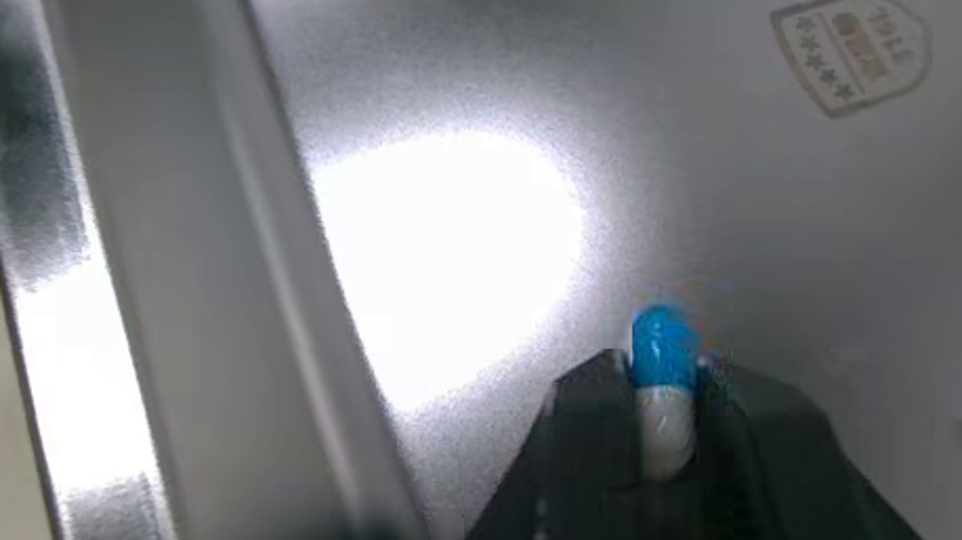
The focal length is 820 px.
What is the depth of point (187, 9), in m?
0.114
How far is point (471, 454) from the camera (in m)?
0.100
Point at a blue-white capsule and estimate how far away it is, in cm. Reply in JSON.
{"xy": [666, 345], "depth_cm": 10.1}
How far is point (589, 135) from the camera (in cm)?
11.5
